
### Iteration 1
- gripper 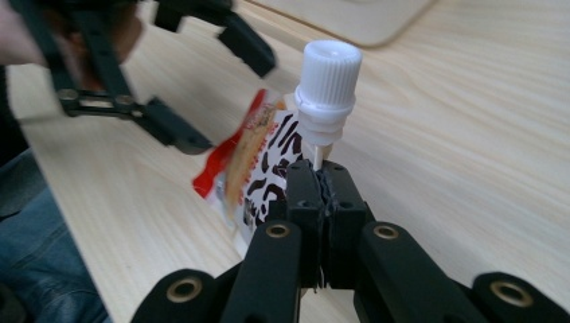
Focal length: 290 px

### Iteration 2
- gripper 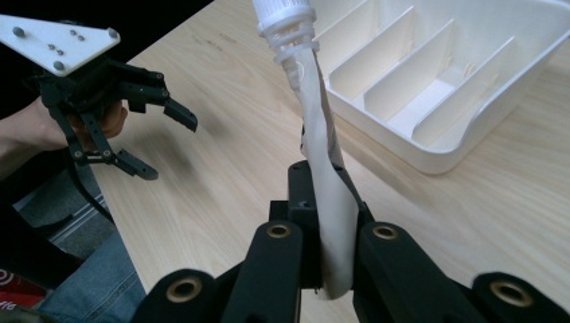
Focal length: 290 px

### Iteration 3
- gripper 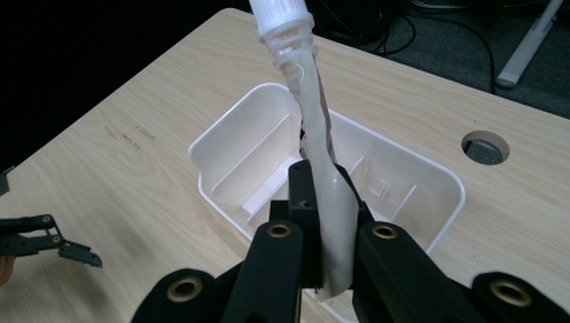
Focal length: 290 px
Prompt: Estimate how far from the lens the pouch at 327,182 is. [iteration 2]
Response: Roughly 79 mm.

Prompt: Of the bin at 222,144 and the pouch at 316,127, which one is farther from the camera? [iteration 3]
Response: The bin.

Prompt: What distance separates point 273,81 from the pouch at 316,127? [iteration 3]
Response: Roughly 403 mm.

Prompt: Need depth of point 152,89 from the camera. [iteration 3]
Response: Roughly 512 mm.

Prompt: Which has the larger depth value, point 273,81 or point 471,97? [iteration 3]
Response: Point 273,81.

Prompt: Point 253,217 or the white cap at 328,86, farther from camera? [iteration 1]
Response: Point 253,217.

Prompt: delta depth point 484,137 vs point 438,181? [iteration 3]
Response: Roughly 110 mm.

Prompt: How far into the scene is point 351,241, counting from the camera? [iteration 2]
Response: Roughly 77 mm.

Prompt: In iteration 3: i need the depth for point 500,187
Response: Roughly 312 mm.

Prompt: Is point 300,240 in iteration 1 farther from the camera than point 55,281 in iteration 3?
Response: No.

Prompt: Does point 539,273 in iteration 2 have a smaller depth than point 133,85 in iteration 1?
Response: Yes.

